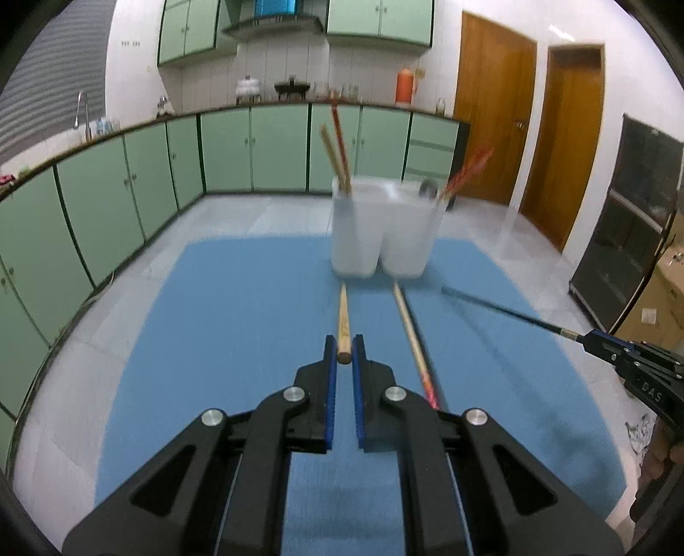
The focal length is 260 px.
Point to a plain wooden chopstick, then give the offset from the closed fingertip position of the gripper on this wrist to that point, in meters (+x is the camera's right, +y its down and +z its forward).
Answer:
(343, 318), offset (0.000, -0.015, 0.007)

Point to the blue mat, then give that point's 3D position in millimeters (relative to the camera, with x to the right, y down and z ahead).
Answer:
(240, 325), at (-122, 52, 288)

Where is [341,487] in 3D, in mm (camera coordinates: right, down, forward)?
(-2, 161, 159)

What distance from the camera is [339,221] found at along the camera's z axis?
0.326 meters

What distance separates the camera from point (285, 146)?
1.779 meters

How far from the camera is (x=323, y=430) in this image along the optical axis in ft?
0.208

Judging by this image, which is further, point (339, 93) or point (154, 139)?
point (339, 93)

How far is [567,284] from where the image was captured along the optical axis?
53.02 inches

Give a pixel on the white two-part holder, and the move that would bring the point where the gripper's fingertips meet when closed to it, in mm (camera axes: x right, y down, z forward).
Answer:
(381, 230), offset (48, -100, 203)

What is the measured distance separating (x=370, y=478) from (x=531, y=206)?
10.222ft

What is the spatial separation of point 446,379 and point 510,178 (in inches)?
115.51

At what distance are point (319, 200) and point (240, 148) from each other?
779 mm

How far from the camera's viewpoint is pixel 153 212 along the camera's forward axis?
1.337 meters

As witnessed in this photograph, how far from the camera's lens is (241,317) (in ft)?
0.981

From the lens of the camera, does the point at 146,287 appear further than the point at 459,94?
No

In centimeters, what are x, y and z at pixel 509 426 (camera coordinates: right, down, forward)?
(16.7, 14.6, 19.7)

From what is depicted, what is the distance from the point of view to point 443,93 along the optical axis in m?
1.854

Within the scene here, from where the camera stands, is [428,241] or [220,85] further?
[220,85]

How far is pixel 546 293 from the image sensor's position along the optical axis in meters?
1.242

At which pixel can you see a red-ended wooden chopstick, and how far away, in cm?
(410, 334), 29.3 cm

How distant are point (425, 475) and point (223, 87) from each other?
113.42 inches
